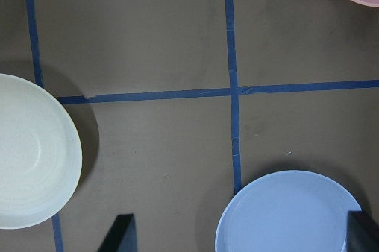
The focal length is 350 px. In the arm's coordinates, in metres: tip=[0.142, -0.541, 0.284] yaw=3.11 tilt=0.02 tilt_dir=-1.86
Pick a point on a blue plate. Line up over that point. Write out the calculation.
Blue plate: at (289, 225)
Spot straight below the gripper: (222, 120)
Error right in the picture: about 0.089 m
Error up in the picture: about -0.146 m
Picture right, in the arm's axes = (cos(yaw), sin(yaw)) = (cos(3.11), sin(3.11)) = (-1.000, 0.032)
Picture up, in the arm's axes = (-sin(yaw), cos(yaw)) = (-0.032, -1.000)
Move = error right * picture right + error up * picture up = 0.089 * (-1.000, 0.032) + (-0.146) * (-0.032, -1.000) = (-0.084, 0.149) m
New position = tip + move = (0.142, -0.541) + (-0.084, 0.149) = (0.058, -0.392) m
Length of the move = sqrt((-0.084)^2 + 0.149^2) = 0.171 m
Lined up before the move (within 0.02 m)? 0.171 >= 0.02, so no
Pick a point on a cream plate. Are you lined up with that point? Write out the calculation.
Cream plate: at (19, 151)
Spot straight below the gripper: (222, 120)
Error right in the picture: about -0.263 m
Error up in the picture: about -0.034 m
Picture right, in the arm's axes = (cos(yaw), sin(yaw)) = (cos(3.11), sin(3.11)) = (-1.000, 0.032)
Picture up, in the arm's axes = (-sin(yaw), cos(yaw)) = (-0.032, -1.000)
Move = error right * picture right + error up * picture up = -0.263 * (-1.000, 0.032) + (-0.034) * (-0.032, -1.000) = (0.264, 0.026) m
New position = tip + move = (0.142, -0.541) + (0.264, 0.026) = (0.406, -0.515) m
Length of the move = sqrt(0.264^2 + 0.026^2) = 0.265 m
Lined up (within 0.02 m)? 0.265 >= 0.02, so no
